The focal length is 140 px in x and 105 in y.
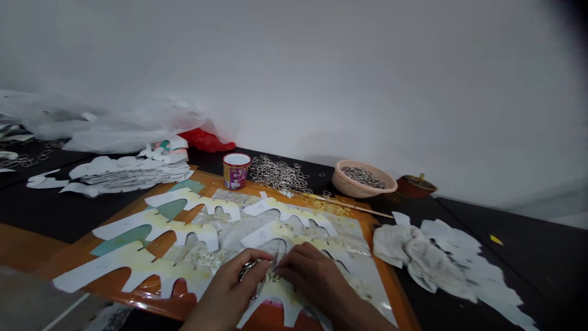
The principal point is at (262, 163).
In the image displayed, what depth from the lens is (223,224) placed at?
33.3cm

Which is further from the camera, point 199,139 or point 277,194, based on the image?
point 199,139

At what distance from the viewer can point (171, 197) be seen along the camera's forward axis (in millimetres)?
372

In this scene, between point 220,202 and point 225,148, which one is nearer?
point 220,202

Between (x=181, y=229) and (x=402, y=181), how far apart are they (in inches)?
25.78

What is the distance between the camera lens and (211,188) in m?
0.426

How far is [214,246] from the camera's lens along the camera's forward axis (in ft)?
0.943

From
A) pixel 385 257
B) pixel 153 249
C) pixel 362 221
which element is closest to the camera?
pixel 153 249

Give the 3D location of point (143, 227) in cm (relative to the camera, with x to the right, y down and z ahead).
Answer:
(-24.7, 17.6, 30.1)

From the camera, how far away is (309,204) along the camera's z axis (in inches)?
16.74

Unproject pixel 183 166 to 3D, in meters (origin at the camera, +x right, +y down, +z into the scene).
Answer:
(-0.262, 0.009, 0.483)

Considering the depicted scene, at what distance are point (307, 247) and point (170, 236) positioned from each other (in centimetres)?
27.4

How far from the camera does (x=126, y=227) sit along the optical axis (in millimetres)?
295

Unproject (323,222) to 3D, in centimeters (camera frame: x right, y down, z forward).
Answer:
(15.8, 19.9, 37.4)

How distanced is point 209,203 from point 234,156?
0.172 meters

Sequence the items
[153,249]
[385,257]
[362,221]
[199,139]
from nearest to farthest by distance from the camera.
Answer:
[153,249], [385,257], [362,221], [199,139]

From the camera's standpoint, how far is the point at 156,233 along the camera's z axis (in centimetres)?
29.6

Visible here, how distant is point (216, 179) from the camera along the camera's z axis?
47.2 centimetres

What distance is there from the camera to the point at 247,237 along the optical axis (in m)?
0.313

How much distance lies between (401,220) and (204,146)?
28.05 inches

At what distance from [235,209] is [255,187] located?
0.115 meters

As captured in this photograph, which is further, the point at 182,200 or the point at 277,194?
the point at 277,194

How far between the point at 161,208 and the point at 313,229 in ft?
1.232
